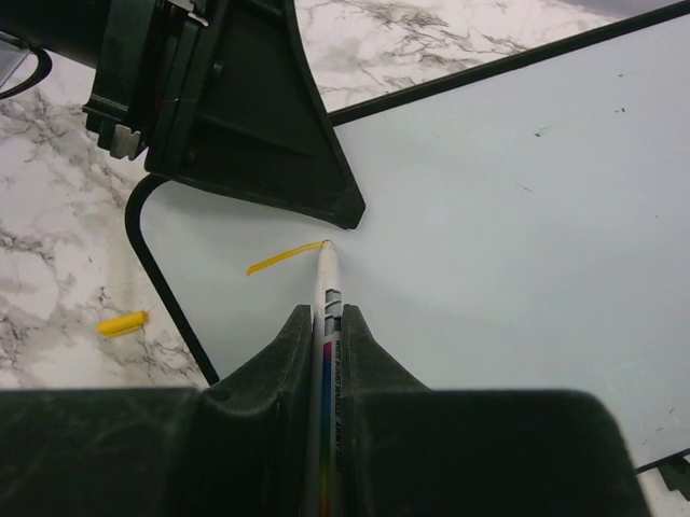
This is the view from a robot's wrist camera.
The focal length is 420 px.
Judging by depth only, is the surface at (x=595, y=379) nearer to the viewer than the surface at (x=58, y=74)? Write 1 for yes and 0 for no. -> 1
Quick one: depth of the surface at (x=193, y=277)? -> Roughly 0.182 m from the viewpoint.
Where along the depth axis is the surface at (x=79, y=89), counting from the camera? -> I'd say 0.467 m.
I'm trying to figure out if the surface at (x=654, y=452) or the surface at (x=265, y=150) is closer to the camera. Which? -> It looks like the surface at (x=265, y=150) is nearer.
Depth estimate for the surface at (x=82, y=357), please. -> Maybe 0.371 m.
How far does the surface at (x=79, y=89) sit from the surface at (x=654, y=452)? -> Best guess: 0.639 m.
